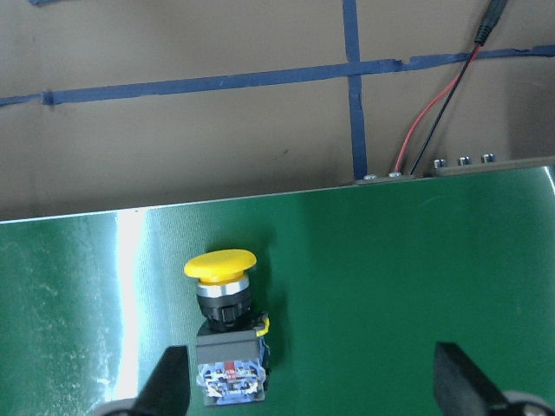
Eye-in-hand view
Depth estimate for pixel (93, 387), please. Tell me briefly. 24.7 cm or so.
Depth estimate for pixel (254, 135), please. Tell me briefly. 30.7 cm or so.
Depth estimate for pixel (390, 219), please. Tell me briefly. 23.5 cm or so.
